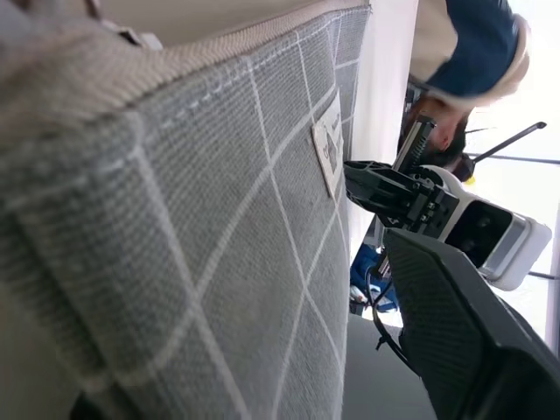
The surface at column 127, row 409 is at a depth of 6.4 cm.
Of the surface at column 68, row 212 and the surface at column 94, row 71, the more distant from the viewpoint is the surface at column 94, row 71.
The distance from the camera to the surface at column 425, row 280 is 7.5 cm.
